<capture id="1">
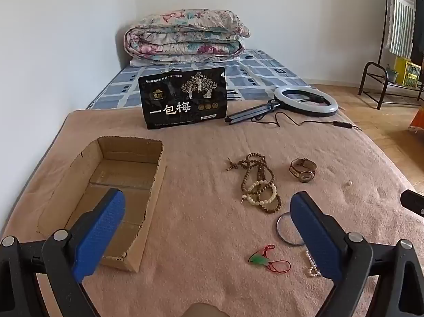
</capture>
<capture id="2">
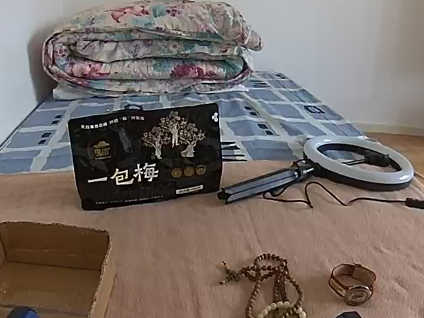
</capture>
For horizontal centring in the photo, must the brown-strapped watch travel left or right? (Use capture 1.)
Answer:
Left
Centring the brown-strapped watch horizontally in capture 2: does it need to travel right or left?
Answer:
Left
